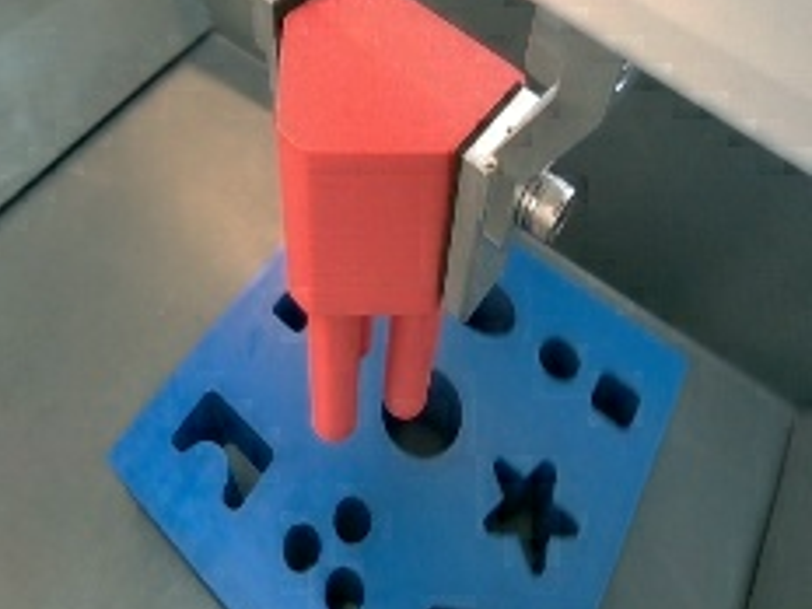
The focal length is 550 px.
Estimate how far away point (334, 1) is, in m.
0.13
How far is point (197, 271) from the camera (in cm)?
40.7
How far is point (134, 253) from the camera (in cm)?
41.6
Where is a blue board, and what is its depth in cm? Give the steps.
Location: (425, 600)
Opposite edges: (156, 398), (612, 569)
Size in pixels = √((612 - 156)² + (569 - 398)²) = 487 px
Physical size ≈ 24.2 cm
Depth = focal length · physical size / size in pixels = 550 · 24.2 / 487 = 27.3 cm
